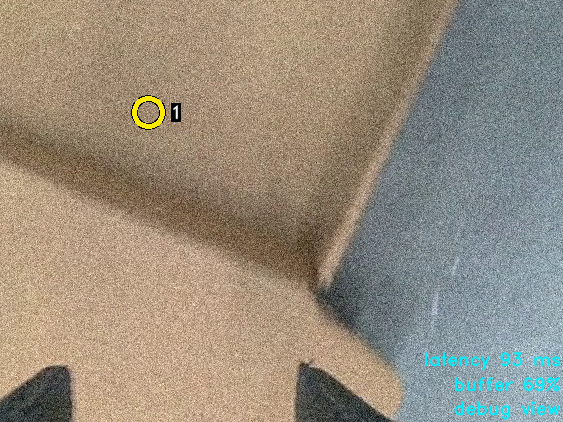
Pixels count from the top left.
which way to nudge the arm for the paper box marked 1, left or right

Left.

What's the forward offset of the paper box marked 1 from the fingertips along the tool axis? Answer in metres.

0.225m.

